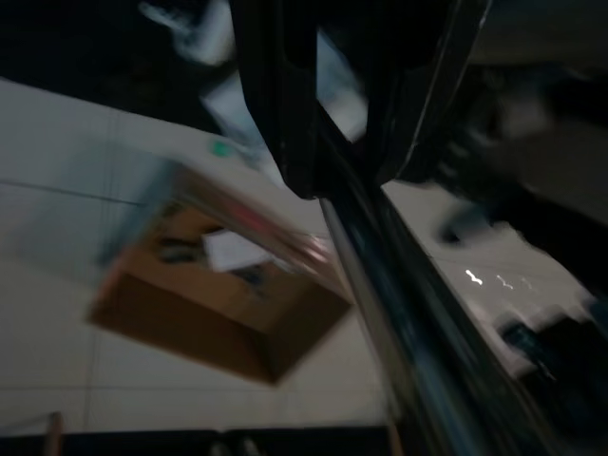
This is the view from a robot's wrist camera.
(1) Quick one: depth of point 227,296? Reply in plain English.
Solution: Point 227,296 has a depth from the camera of 0.823 m.
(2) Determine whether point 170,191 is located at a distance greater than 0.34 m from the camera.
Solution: yes
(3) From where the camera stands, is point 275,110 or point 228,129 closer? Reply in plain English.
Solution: Of point 275,110 and point 228,129, the lower depth value goes to point 275,110.
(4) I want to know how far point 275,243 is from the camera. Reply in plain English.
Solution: From where the picture was taken, point 275,243 is about 0.676 m away.
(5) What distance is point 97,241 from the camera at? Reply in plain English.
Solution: The range from the camera to point 97,241 is 0.704 m.
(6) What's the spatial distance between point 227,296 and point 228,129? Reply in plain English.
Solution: The vector from point 227,296 to point 228,129 has a length of 0.364 m.
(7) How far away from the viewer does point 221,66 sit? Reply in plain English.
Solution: The camera depth at point 221,66 is 0.616 m.
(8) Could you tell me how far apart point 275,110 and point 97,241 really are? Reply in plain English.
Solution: The straight-line distance between point 275,110 and point 97,241 is 0.737 m.
